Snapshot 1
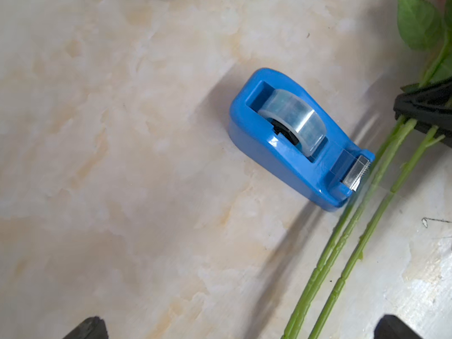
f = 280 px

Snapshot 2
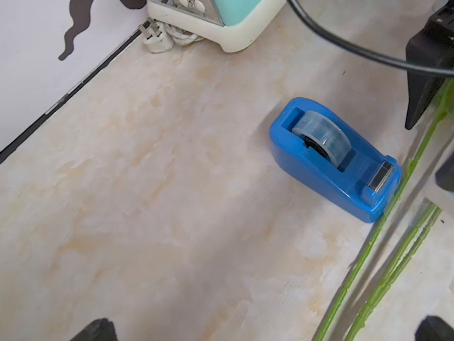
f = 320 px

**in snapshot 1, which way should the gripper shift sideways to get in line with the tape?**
right

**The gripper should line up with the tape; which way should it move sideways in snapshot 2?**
right

